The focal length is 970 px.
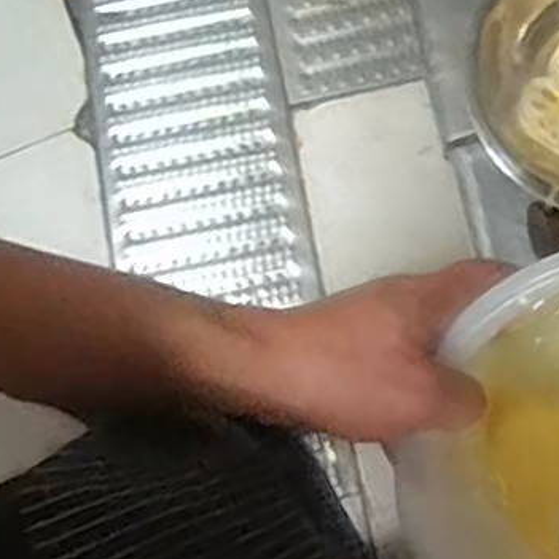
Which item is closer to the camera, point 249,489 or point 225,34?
point 249,489

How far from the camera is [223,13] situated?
1.461 meters

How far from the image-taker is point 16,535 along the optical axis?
33.2cm

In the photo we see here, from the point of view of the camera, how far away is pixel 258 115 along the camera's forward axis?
4.718 ft

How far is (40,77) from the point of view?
143.3cm

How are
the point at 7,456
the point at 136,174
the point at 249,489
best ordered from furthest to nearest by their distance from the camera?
1. the point at 136,174
2. the point at 249,489
3. the point at 7,456

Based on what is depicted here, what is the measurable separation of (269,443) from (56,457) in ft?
0.328

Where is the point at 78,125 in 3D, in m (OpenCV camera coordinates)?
(-0.290, -0.226, 1.433)

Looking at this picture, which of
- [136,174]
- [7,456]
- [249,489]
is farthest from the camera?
[136,174]

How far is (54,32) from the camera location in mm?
1451

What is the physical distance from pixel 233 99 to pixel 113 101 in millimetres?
175

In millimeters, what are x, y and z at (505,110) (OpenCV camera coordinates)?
(152, -113, 635)

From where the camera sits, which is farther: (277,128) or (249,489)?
(277,128)

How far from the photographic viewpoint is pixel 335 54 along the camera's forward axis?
1.431m

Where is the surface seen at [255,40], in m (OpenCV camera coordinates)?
(-0.038, -0.362, 1.454)

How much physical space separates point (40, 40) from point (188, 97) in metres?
0.232

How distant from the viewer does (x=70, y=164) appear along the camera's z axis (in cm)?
141.1

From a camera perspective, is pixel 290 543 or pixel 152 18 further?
pixel 152 18

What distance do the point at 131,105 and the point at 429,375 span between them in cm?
110.6

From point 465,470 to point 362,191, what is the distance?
0.866 meters

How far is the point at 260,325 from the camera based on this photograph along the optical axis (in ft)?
1.408

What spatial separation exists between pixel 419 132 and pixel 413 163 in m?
0.047

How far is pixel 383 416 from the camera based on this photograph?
0.428 meters
